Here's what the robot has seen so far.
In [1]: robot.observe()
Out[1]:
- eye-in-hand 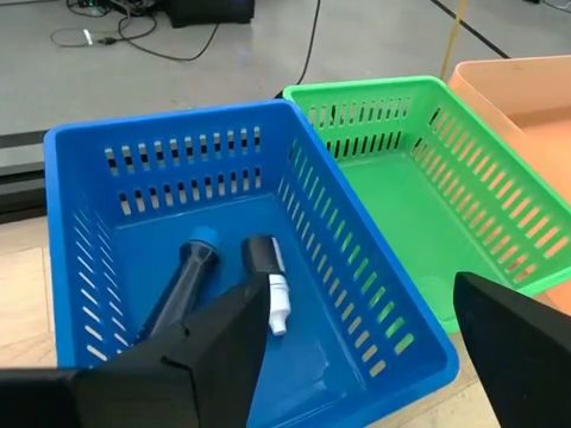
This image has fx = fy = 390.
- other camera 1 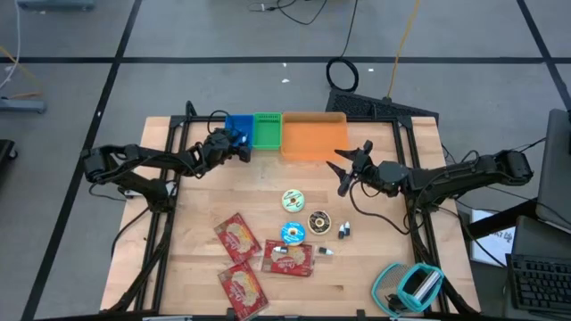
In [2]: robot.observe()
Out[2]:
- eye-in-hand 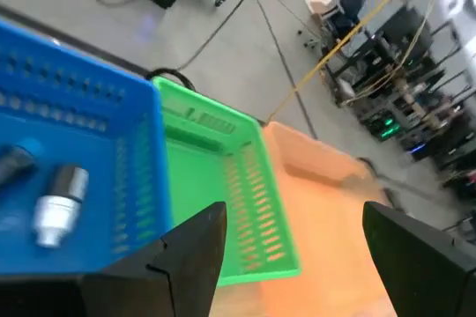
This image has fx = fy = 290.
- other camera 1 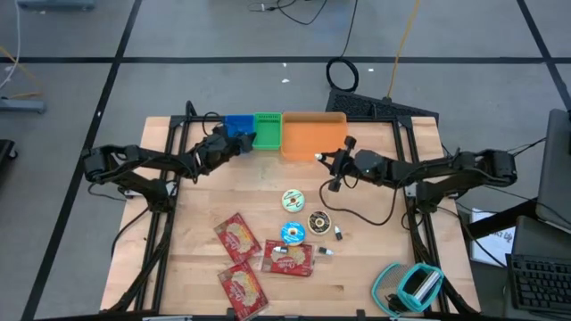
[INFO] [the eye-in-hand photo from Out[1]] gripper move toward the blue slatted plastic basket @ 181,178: Left: 8.4 cm, up: 0.7 cm, forward: 9.4 cm
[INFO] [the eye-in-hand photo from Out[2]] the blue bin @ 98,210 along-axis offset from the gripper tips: 6.5 cm
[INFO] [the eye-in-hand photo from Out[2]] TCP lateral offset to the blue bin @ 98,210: Left: 12.0 cm
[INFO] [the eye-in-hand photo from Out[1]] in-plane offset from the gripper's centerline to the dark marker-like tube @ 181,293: Left: 7.1 cm, down: 3.0 cm
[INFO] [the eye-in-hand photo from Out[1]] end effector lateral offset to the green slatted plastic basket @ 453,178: Right: 7.2 cm
